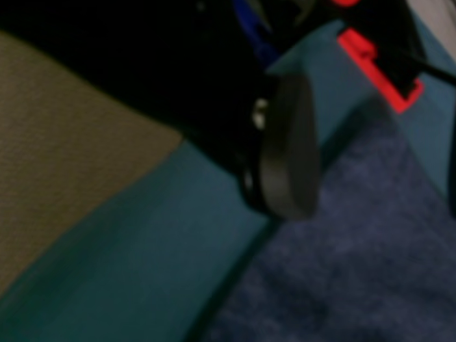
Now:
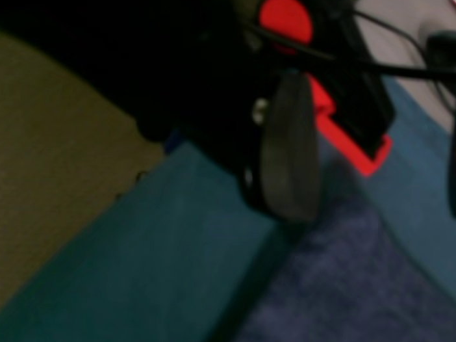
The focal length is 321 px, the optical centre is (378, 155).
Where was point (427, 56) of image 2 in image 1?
out of view
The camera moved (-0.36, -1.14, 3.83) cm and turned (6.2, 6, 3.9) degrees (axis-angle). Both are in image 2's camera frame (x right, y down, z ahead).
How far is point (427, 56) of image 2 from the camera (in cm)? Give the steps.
Same point in image 1: out of view, so can't triangulate
Depth by eye ~ 28.6 cm
